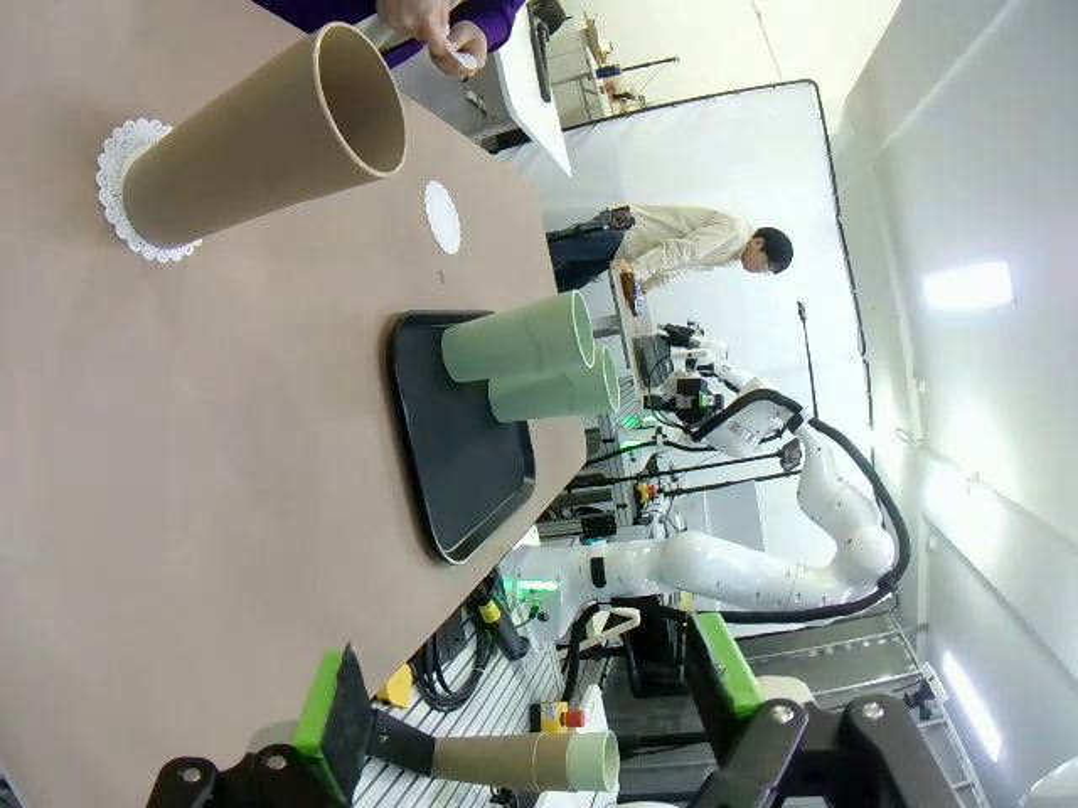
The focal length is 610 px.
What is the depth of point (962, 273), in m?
2.526
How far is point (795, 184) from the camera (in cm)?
325.3
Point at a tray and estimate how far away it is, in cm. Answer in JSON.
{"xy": [469, 462], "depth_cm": 70.0}
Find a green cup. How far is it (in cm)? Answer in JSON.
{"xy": [544, 335], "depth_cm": 62.3}
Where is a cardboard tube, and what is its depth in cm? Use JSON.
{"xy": [309, 127], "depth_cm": 23.1}
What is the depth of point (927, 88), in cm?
234.0
